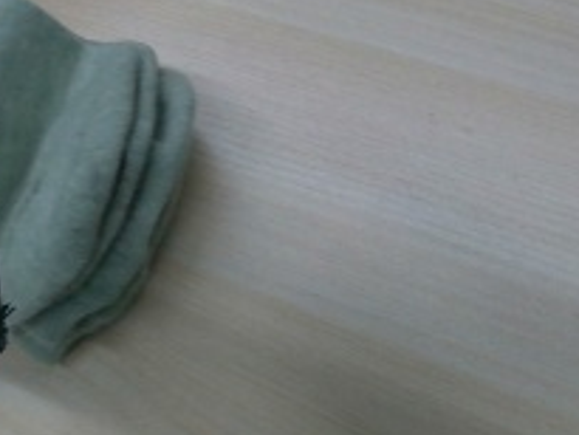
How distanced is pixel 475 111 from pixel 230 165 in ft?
0.229

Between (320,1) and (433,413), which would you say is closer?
(433,413)

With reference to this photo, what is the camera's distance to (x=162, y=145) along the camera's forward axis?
15.5 centimetres

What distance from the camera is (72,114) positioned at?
145mm

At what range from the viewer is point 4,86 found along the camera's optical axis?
13.7 cm

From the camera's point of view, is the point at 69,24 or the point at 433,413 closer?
the point at 433,413

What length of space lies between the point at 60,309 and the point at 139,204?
3.1cm

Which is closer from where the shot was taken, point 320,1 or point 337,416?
point 337,416

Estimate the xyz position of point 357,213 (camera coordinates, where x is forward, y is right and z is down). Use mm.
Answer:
(165, 18, -1)

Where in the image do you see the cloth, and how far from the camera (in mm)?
[69,165], 138 mm

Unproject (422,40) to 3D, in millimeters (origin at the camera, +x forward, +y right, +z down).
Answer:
(183, 39, -52)

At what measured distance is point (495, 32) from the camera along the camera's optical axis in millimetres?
182

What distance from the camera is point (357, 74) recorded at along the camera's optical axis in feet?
0.589

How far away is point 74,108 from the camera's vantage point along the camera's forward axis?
14.6 cm

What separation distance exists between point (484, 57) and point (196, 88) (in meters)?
0.084

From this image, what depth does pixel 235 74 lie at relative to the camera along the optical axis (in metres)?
0.181

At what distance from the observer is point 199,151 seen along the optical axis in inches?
6.82
